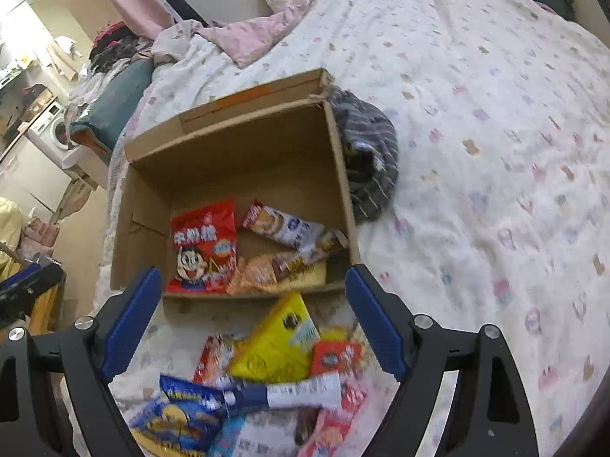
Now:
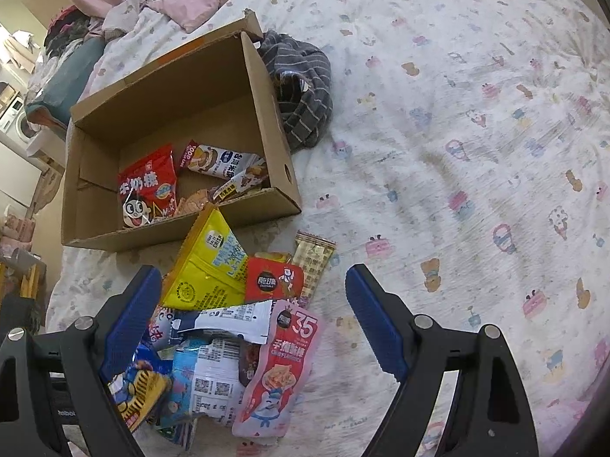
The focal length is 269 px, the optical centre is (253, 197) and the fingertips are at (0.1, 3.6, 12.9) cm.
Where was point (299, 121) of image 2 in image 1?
[368, 197]
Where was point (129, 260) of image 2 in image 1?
[178, 309]
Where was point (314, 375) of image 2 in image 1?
[358, 435]
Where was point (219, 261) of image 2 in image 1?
[295, 341]
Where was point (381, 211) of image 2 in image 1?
[435, 293]
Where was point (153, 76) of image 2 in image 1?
[222, 129]
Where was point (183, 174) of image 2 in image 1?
[243, 233]
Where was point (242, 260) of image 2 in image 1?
[315, 341]
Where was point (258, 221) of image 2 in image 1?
[320, 293]
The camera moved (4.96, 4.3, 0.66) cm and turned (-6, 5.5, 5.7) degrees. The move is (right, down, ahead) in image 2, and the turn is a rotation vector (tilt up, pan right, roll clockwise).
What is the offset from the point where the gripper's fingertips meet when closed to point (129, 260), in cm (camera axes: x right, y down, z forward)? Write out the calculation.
In image 1: (178, 309)
Lens distortion: too large to triangulate
Depth by eye ~ 33.0 cm
Right of the camera ~ -16.8 cm
Down from the camera ~ 8.6 cm
From the fingertips = (right, down, depth) - fingertips = (-16.8, 8.6, 33.0) - (0.1, 3.6, 12.9) = (-16.9, 5.0, 20.1) cm
Between the fingers? no
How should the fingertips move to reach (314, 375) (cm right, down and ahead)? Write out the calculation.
In image 1: (358, 435)
Lens distortion: too large to triangulate
Depth by eye ~ 17.7 cm
Right of the camera ~ 5.0 cm
Down from the camera ~ 14.3 cm
From the fingertips = (right, down, depth) - fingertips = (5.0, 14.3, 17.7) - (0.1, 3.6, 12.9) = (4.9, 10.7, 4.8) cm
Between the fingers? no
